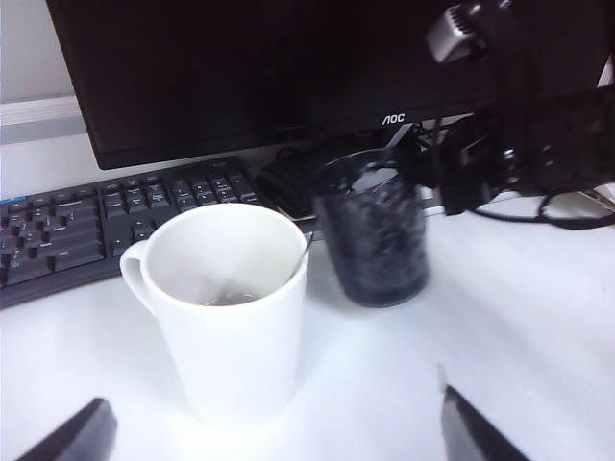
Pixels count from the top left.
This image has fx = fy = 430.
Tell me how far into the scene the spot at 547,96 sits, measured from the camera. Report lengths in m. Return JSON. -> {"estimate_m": 0.244}
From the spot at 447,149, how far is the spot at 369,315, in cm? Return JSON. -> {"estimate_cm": 14.7}
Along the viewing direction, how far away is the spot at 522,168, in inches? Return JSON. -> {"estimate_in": 10.1}
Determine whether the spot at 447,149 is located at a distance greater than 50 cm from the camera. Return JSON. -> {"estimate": false}
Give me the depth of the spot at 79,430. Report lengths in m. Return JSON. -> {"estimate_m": 0.082}
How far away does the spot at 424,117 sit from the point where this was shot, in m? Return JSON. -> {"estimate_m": 0.448}
